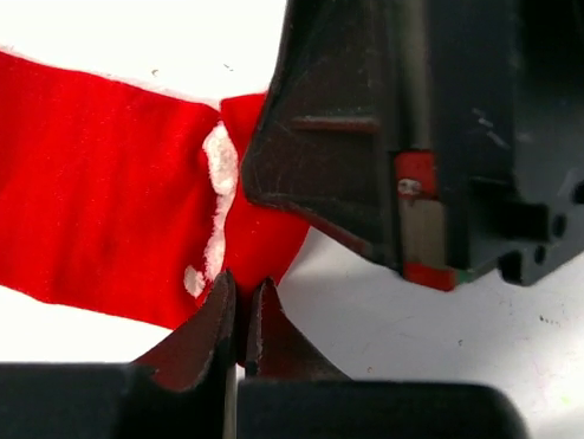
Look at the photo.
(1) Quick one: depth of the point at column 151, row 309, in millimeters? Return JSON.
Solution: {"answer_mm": 157}
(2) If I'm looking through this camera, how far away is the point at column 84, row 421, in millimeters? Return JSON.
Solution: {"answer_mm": 30}
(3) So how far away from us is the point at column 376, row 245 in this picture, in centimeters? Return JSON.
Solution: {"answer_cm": 8.4}
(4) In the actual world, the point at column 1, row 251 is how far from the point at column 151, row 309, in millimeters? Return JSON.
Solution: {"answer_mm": 58}
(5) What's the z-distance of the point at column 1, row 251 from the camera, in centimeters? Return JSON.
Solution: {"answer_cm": 15.8}
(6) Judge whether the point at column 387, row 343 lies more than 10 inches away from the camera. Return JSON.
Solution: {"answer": false}
